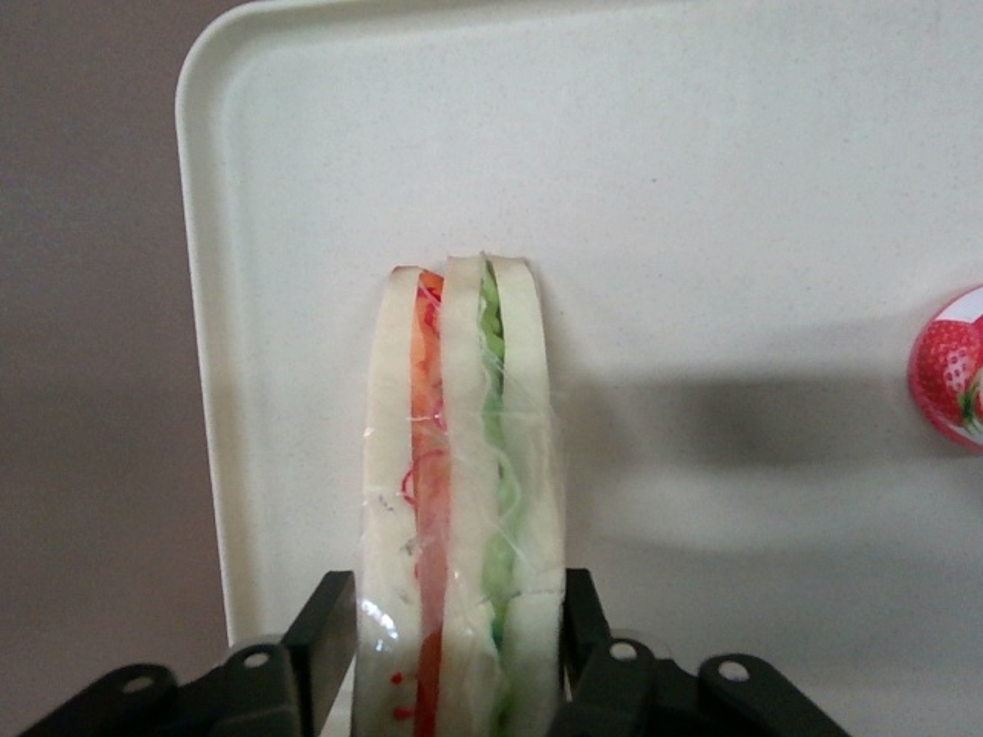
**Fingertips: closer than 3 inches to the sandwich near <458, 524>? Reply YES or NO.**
YES

